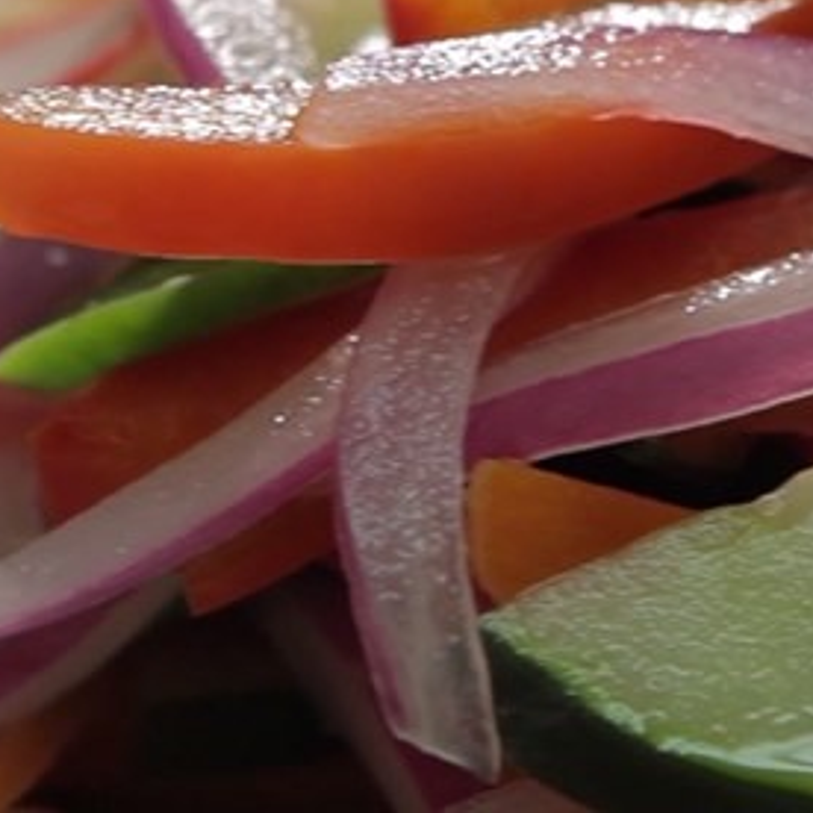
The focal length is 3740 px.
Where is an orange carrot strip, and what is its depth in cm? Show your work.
Position in the image: (549, 522)
Edge pixels: (469, 531), (687, 511)
Size in the image = sqrt((687 - 469)**2 + (531 - 511)**2) = 219 px
Actual size ~ 1.1 cm
Distance from the camera = focal length * actual size / size in the image = 3740 * 1.1 / 219 = 18.8 cm
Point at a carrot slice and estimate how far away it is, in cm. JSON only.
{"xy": [313, 184], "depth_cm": 18.5}
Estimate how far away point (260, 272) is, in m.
0.19
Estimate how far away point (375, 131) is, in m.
0.18
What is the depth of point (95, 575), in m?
0.18
